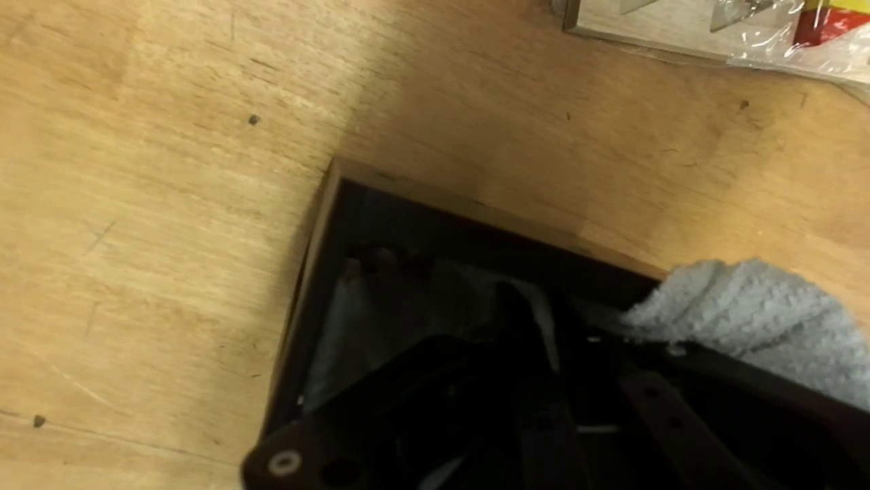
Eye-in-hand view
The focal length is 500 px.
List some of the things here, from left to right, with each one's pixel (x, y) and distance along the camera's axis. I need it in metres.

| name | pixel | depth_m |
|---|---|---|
| wooden tray | [682, 27] | 0.234 |
| clear plastic package | [830, 38] | 0.238 |

